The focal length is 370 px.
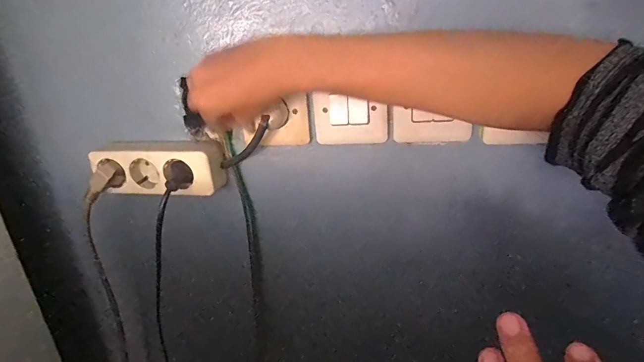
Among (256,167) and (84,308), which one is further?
(84,308)

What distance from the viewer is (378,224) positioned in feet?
1.505

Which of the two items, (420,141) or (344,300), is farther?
(344,300)

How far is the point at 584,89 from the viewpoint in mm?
232

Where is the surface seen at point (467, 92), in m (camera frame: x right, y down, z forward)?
(0.106, -0.065, 0.268)

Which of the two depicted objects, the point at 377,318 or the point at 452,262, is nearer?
the point at 452,262

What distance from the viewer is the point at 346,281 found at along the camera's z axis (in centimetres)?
48.1

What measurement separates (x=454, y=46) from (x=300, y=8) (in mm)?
178

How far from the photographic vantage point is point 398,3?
355 millimetres

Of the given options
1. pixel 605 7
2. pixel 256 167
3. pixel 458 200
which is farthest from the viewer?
pixel 256 167

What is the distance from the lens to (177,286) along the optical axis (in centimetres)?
49.1

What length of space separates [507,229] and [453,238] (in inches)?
2.37

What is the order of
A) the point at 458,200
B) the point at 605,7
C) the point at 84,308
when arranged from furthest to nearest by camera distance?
1. the point at 84,308
2. the point at 458,200
3. the point at 605,7

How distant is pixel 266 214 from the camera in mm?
476

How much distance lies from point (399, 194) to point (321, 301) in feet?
0.585

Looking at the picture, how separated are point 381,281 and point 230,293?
0.203m

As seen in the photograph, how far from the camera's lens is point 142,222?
509mm

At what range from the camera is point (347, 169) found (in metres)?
0.450

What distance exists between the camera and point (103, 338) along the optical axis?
53.1 centimetres

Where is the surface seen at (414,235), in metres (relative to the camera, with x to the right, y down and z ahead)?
(0.112, 0.066, 0.444)

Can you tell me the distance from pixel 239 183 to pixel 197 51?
161 millimetres

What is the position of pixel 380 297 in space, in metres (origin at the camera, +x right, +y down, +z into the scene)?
(0.074, 0.150, 0.469)

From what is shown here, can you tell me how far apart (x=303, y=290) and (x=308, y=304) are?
20mm
